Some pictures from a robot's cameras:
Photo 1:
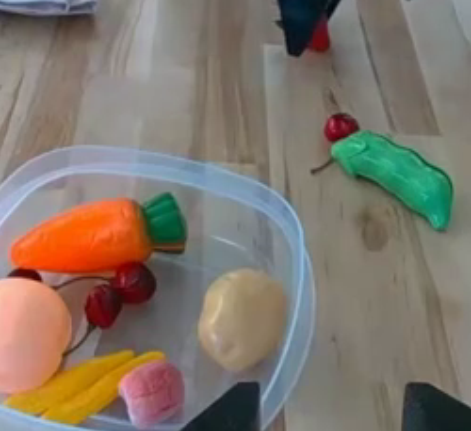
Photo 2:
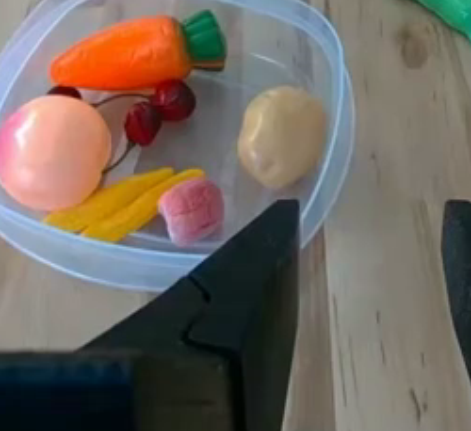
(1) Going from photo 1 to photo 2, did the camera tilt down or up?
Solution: down
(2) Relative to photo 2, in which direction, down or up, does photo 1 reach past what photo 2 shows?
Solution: up
